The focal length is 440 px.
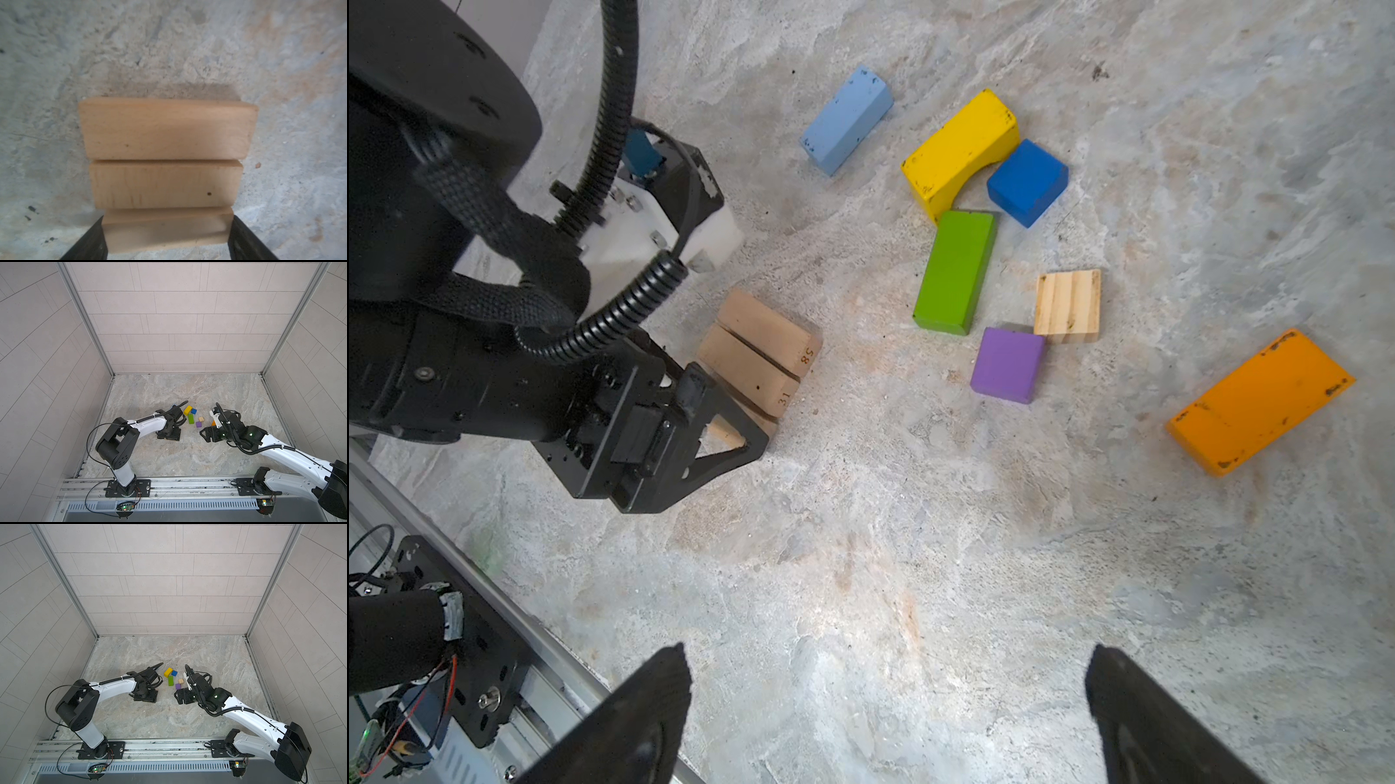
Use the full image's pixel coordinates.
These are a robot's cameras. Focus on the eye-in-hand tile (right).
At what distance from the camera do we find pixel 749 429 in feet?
0.830

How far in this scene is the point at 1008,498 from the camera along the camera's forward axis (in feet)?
0.714

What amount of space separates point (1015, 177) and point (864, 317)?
108 mm

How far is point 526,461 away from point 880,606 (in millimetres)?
334

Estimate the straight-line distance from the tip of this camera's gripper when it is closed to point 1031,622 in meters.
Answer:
0.141

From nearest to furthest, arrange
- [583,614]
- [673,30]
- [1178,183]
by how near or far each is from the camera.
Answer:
[1178,183] → [583,614] → [673,30]

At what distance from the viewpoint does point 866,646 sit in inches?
9.02

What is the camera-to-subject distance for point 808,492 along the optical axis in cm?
26.4

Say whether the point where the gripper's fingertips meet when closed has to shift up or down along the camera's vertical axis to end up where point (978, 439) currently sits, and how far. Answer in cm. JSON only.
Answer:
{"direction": "up", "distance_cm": 3.2}

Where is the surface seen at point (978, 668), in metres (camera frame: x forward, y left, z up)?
(0.205, -0.052, -0.127)

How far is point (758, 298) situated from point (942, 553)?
20.1 centimetres

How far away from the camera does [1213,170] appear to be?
8.44 inches

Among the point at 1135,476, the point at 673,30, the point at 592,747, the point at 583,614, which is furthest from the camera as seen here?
the point at 673,30

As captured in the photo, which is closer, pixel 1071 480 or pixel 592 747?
pixel 592 747

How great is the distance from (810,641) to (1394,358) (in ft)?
0.965

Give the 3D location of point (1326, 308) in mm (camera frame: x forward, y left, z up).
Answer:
(184, -194, 33)

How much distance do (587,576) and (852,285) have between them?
27.4cm

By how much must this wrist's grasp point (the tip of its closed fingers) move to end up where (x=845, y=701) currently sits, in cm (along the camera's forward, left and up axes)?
(13.6, 1.6, -9.9)

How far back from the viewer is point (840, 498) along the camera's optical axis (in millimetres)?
255

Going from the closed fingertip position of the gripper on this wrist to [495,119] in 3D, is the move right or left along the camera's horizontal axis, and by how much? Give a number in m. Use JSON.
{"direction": "left", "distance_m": 0.095}

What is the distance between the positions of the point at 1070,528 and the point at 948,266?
14.1 cm

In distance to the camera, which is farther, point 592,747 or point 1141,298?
point 1141,298

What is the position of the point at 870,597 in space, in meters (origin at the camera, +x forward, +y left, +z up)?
(0.234, 0.000, -0.106)

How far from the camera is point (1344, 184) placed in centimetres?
19.2

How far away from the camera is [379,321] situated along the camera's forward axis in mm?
141

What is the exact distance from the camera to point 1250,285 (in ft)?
0.647

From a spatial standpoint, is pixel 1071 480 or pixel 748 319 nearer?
pixel 1071 480
